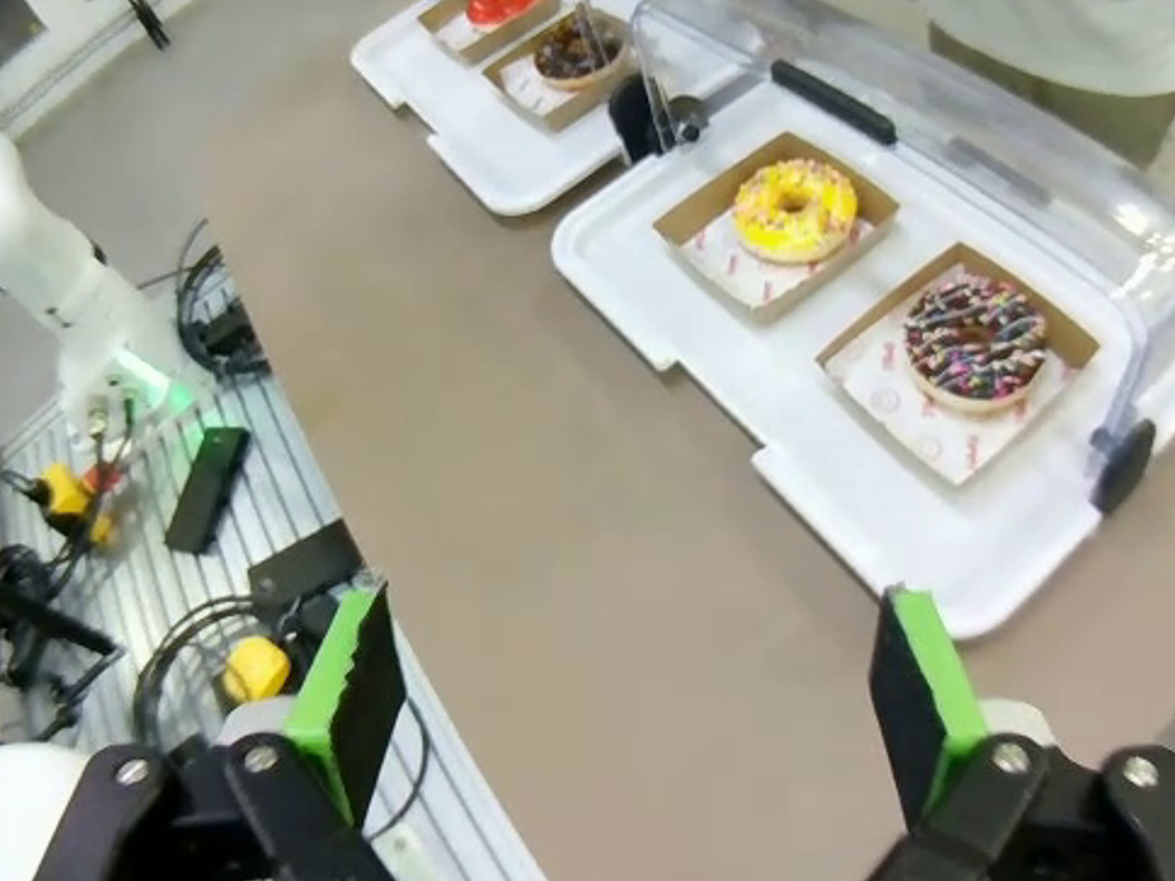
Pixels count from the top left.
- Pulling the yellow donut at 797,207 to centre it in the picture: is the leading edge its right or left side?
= left
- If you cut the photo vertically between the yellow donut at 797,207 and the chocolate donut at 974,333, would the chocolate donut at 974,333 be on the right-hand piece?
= yes
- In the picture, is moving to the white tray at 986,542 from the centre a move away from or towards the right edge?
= towards
